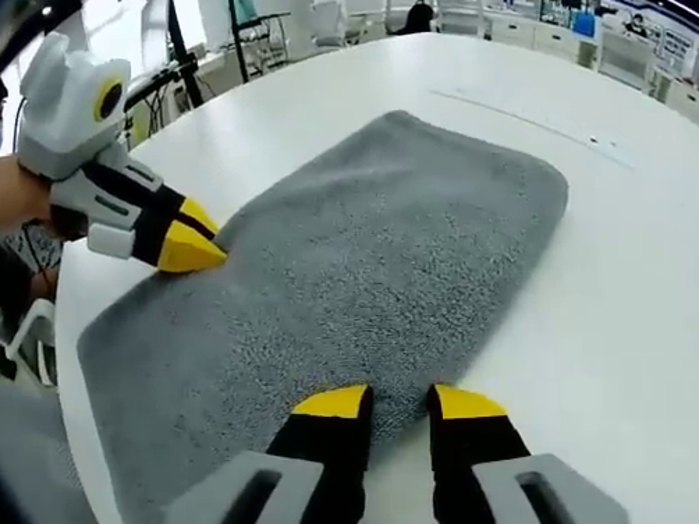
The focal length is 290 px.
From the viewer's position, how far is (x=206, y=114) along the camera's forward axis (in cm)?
46.6

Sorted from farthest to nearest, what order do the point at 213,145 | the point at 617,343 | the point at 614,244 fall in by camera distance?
the point at 213,145
the point at 614,244
the point at 617,343

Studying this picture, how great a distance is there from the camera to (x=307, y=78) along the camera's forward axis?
482 mm

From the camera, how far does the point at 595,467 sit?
7.5cm

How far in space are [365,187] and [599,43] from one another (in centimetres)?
252.2

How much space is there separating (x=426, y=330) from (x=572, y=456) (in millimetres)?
99

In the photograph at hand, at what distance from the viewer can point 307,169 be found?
224 millimetres

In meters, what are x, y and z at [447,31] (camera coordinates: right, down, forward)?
(0.791, -2.076, 1.937)

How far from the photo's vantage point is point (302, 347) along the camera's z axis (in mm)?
134

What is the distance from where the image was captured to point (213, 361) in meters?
0.135

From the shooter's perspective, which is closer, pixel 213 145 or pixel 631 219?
pixel 631 219

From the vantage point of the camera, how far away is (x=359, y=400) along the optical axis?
0.098 metres

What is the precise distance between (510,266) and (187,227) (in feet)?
0.639

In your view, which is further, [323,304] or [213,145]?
[213,145]

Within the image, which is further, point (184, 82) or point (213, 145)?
point (184, 82)

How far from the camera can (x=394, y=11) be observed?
6.577 ft

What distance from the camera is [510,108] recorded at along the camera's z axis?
0.298 metres

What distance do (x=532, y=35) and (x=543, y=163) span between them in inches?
98.95

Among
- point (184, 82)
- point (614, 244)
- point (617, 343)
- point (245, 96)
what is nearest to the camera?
point (617, 343)

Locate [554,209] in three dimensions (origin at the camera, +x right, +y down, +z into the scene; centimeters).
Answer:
(13.2, -3.4, 15.6)

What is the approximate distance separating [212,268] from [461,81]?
0.433 m

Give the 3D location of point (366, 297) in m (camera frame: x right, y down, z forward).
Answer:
(0.008, 0.017, 0.142)

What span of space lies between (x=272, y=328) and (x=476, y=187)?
0.152 m
